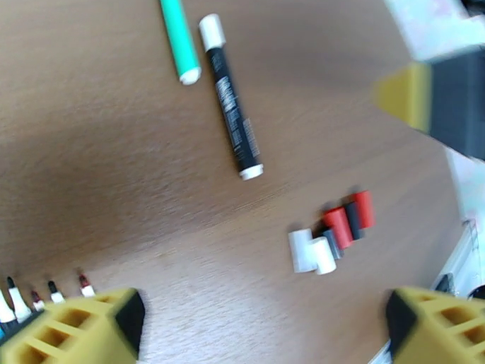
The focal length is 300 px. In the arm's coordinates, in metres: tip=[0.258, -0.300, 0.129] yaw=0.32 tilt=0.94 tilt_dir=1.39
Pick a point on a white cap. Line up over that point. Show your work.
White cap: at (213, 32)
Going straight down, the gripper lands at: (172, 274)
Gap right in the image ≈ 0.009 m
Gap up in the image ≈ 0.194 m
Image right, in the arm's axes = (cos(yaw), sin(yaw)) = (cos(0.32), sin(0.32)) = (0.949, 0.315)
Image up, in the arm's axes = (-sin(yaw), cos(yaw)) = (-0.315, 0.949)
Move = gap right × image right + gap up × image up = 0.009 × (0.949, 0.315) + 0.194 × (-0.315, 0.949) = (-0.053, 0.187) m
Goal = tip + move = (0.258, -0.300) + (-0.053, 0.187) = (0.205, -0.113) m
Length of the move = √((-0.053)² + 0.187²) = 0.194 m
Lined up already (within 0.02 m)? 0.194 ≥ 0.02, so no
